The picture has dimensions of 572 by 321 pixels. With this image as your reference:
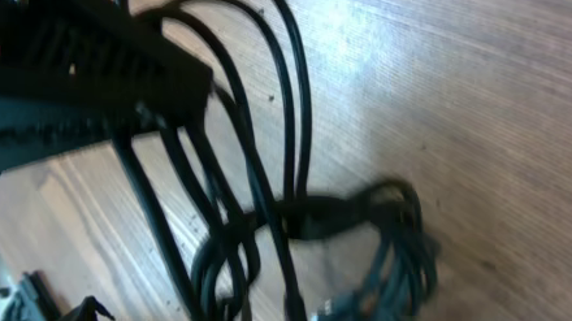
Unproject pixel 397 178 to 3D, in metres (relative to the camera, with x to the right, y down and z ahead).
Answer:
(0.074, 0.012, 0.294)

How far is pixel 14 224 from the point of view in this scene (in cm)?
56.9

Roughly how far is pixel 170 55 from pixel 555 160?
223 mm

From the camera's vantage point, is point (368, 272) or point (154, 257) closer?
point (368, 272)

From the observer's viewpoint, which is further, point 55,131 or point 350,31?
point 350,31

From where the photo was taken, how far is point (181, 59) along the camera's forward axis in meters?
0.131

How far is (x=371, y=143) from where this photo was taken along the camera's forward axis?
30.6 centimetres

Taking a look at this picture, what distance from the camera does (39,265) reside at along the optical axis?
0.524 m

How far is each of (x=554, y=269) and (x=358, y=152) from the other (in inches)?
5.24

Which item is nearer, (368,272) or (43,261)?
(368,272)

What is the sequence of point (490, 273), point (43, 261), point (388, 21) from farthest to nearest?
point (43, 261)
point (388, 21)
point (490, 273)

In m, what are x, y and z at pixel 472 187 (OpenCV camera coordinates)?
(0.113, 0.017, 0.269)

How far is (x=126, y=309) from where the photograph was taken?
0.425 m

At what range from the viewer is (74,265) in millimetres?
481

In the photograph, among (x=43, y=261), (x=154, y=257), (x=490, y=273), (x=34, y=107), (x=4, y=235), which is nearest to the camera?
(x=34, y=107)

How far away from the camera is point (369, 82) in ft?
1.021

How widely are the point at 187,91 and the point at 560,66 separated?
22.4 centimetres

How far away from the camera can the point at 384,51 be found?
308mm

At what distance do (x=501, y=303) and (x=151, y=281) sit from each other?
0.304m

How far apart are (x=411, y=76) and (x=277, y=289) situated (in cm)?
18.6

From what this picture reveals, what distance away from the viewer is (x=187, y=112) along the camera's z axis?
0.130 meters

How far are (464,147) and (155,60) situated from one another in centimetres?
21.2

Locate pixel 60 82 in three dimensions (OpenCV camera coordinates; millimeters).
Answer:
(-62, -22, 110)
